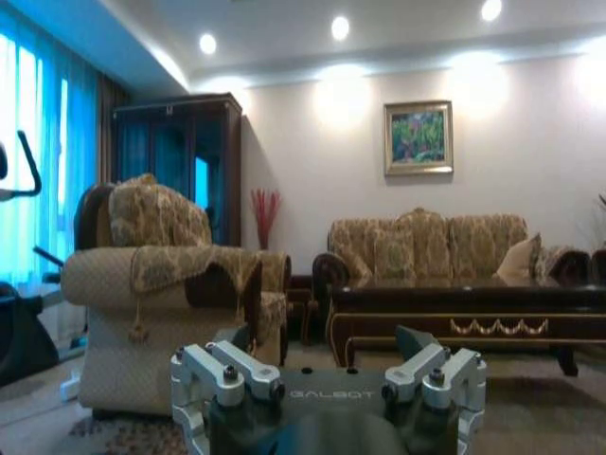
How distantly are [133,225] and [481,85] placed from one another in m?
3.81

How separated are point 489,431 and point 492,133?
2.93 m

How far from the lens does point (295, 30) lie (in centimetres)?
347.4

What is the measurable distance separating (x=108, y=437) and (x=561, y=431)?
85.36 inches

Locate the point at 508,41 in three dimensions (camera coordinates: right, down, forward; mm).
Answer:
(2358, -1622, 3570)

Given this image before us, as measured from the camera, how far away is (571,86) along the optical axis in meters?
3.48

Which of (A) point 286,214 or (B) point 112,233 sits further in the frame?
(A) point 286,214

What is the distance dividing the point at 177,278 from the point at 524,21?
4036mm

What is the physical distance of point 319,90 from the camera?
391.1 centimetres

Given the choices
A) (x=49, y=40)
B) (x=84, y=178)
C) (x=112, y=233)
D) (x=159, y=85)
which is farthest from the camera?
(x=159, y=85)

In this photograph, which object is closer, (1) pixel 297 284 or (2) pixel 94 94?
(1) pixel 297 284

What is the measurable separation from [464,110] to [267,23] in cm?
240.6

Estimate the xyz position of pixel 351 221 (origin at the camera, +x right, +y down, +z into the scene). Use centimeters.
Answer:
(50.0, -4.9, 345.7)

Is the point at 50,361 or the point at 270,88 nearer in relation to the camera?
the point at 50,361

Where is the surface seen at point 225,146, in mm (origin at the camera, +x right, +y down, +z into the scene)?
(-961, -712, 3621)

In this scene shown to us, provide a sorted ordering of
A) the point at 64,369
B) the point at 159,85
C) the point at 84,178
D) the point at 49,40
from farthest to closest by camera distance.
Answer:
the point at 159,85, the point at 84,178, the point at 49,40, the point at 64,369

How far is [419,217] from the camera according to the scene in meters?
3.41

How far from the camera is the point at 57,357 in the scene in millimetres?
2419

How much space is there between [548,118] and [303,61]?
2.92m

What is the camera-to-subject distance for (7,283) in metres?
2.01

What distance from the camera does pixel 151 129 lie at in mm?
3774

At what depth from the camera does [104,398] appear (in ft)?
5.12

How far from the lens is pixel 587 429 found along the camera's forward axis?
1.46m
